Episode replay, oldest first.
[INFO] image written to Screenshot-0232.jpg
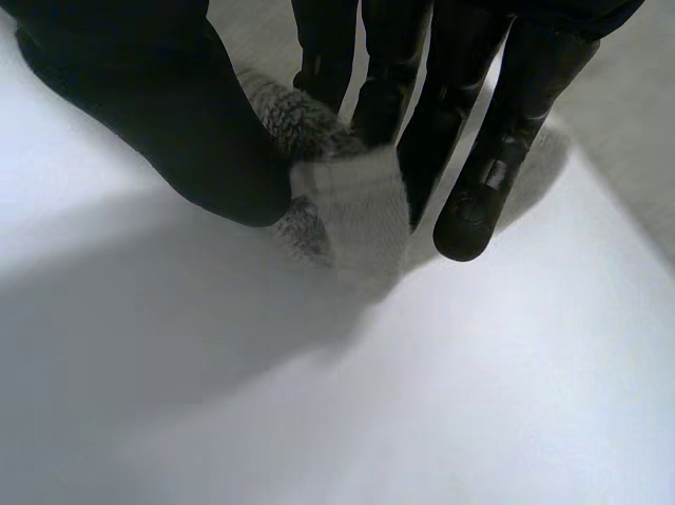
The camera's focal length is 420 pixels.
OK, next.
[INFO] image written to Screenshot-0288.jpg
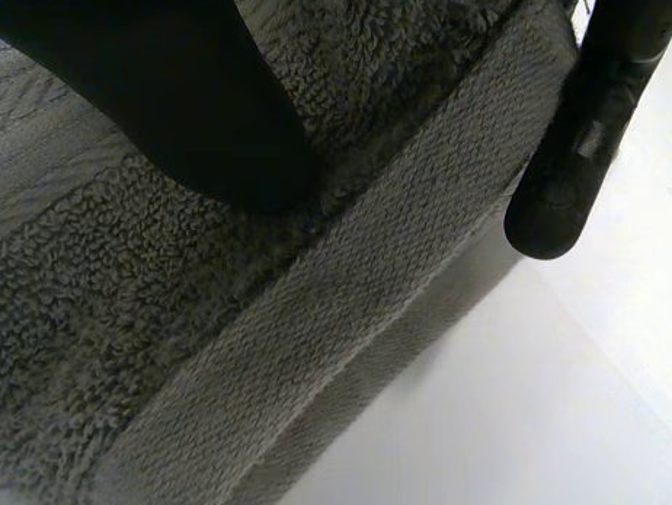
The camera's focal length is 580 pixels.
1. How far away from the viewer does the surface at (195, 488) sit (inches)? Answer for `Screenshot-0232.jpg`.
4.7 in
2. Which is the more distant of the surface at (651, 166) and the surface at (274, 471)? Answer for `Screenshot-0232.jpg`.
the surface at (651, 166)
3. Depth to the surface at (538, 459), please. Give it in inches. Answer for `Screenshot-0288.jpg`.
6.3 in
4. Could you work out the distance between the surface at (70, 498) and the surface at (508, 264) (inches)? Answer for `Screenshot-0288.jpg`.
5.7 in
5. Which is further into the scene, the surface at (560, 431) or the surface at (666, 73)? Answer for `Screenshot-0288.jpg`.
the surface at (666, 73)
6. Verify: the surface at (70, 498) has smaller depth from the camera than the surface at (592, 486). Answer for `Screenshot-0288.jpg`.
yes
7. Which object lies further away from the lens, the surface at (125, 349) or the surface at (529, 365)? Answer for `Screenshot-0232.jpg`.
the surface at (529, 365)
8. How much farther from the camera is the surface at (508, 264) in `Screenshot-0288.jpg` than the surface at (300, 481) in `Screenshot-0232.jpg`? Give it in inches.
2.3 in
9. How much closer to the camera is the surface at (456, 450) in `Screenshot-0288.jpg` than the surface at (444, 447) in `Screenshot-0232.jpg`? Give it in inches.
1.1 in
